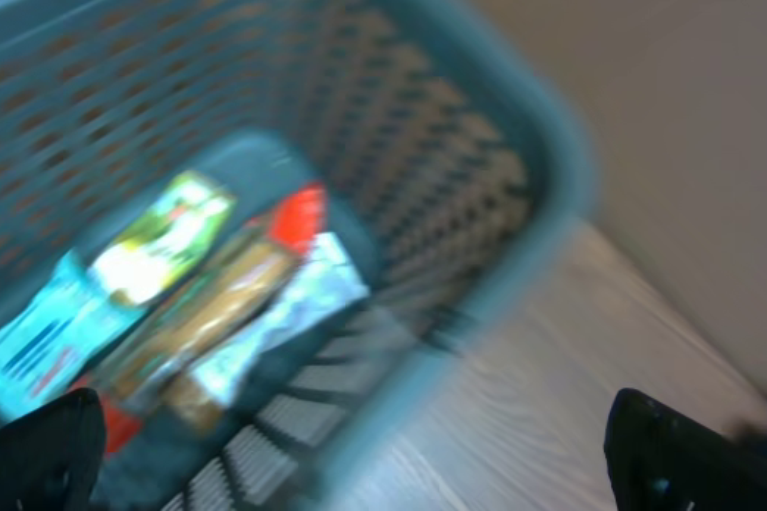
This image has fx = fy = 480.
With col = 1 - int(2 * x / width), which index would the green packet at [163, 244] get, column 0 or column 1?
column 1
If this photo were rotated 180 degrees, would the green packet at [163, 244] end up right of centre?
yes
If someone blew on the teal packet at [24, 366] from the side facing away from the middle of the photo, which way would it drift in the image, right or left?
right
